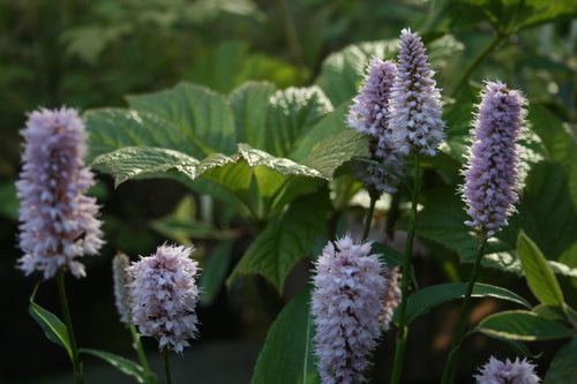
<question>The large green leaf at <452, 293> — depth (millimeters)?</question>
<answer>368 millimeters</answer>
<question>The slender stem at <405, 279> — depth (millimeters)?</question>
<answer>347 millimeters</answer>
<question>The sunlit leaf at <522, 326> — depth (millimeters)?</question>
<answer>348 millimeters</answer>
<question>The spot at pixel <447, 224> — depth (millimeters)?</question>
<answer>445 millimeters</answer>
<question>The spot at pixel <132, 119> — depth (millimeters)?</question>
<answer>491 millimeters</answer>
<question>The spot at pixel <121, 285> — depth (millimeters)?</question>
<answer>360 millimeters</answer>
